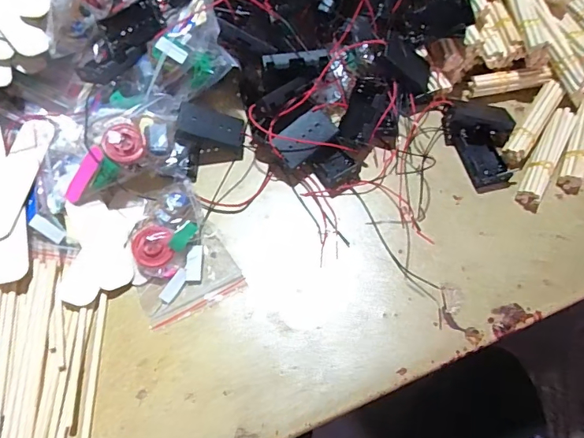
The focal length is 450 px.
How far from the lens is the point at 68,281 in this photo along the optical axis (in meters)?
0.354

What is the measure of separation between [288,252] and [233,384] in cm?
10.9

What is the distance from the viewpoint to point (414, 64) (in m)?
0.418

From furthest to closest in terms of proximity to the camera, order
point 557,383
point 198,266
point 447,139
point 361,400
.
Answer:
point 557,383 → point 447,139 → point 198,266 → point 361,400

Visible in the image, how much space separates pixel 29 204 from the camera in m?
0.364

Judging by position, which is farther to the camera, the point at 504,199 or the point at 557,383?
the point at 557,383

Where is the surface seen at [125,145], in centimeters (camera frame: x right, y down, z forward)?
(-13.3, -5.9, 36.1)

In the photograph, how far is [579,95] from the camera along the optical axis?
1.349 feet

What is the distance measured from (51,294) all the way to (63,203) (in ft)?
0.238

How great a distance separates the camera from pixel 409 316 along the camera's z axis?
33.7 centimetres

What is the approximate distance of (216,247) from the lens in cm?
37.1

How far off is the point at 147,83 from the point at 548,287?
37.5 cm

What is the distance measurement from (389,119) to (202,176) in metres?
0.175

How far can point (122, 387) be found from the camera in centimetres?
32.5

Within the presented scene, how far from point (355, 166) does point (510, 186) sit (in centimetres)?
14.0

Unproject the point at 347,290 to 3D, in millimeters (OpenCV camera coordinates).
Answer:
(44, 56, 350)

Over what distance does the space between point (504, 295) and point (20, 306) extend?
372mm

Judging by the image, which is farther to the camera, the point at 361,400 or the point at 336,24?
the point at 336,24

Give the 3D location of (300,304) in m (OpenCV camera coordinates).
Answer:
(0.007, 0.067, 0.347)

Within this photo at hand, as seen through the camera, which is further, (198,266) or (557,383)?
(557,383)

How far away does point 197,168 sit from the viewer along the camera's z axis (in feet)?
1.327

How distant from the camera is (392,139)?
16.00 inches

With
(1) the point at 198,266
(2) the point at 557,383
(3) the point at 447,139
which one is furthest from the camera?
(2) the point at 557,383
